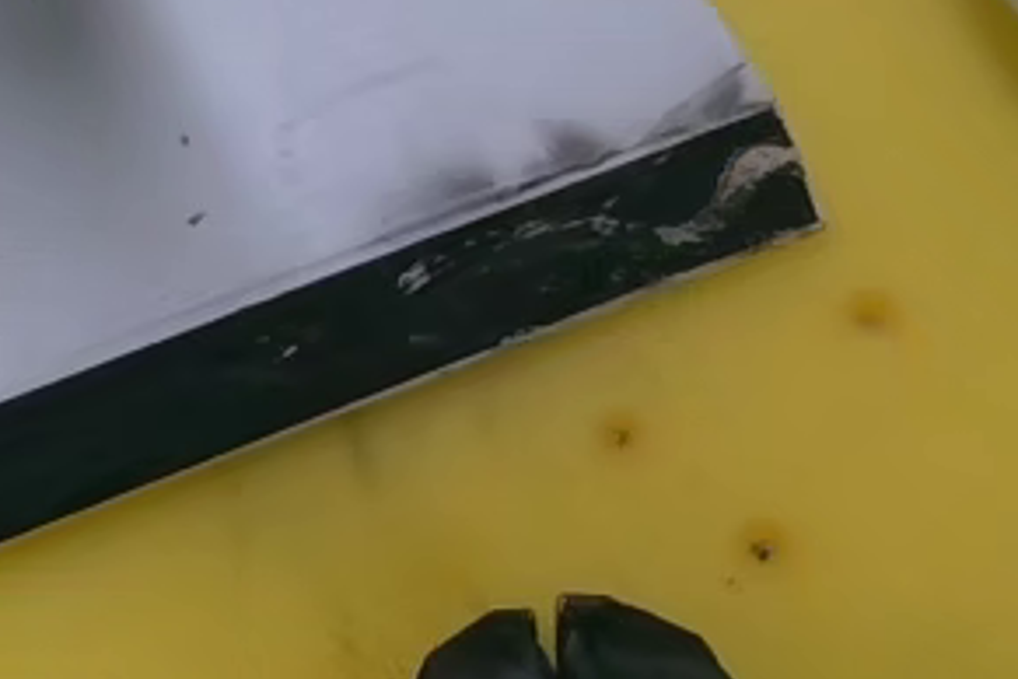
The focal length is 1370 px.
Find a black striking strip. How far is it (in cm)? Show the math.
Pixel: (334, 344)
Edge pixels: (321, 282), (365, 396)
Size in the image = √((365 - 321)² + (396 - 282)²) = 122 px
Real size ≈ 1.0 cm
Distance from the camera = focal length · real size / size in the image = 1370 · 1.0 / 122 = 11.2 cm
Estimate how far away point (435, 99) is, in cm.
12.4
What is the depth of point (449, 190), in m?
0.120
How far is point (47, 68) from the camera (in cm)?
13.0
